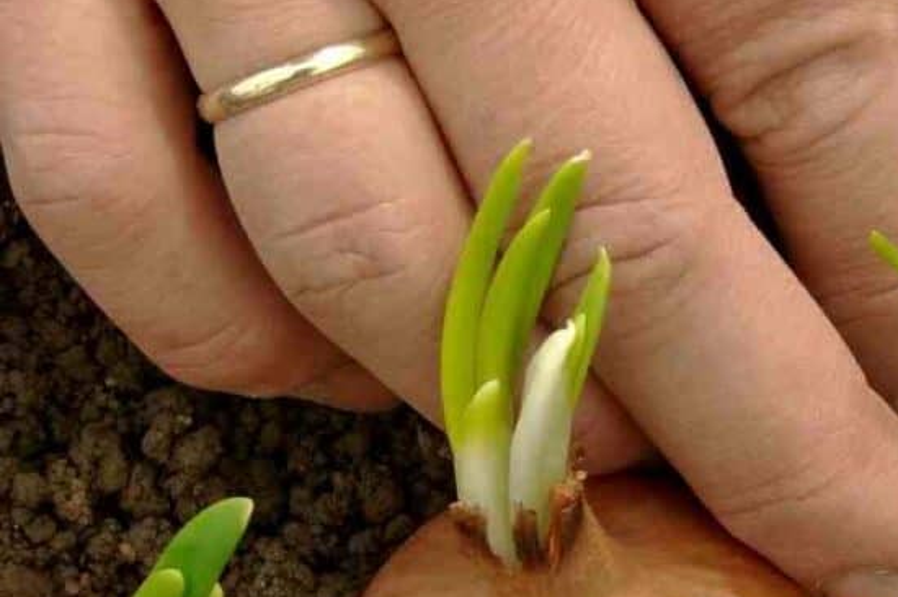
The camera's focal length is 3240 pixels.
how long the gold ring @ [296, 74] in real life ~2 centimeters.
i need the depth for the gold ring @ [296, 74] ~33 centimeters.
